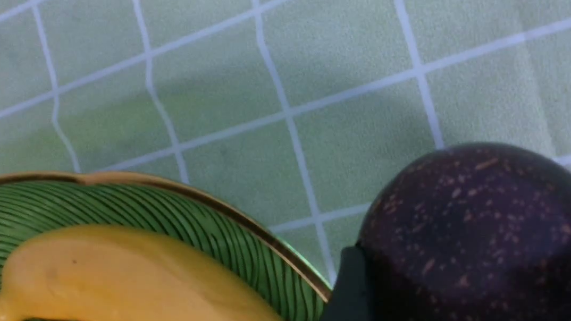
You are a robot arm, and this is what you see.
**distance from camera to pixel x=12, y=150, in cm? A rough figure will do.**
Approximately 22 cm

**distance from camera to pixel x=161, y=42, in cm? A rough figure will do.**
Approximately 19 cm

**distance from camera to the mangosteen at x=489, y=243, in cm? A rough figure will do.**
Approximately 9 cm

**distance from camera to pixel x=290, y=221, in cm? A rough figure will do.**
Approximately 18 cm

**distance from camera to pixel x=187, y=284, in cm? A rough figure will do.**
Approximately 14 cm

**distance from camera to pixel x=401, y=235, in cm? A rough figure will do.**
Approximately 10 cm

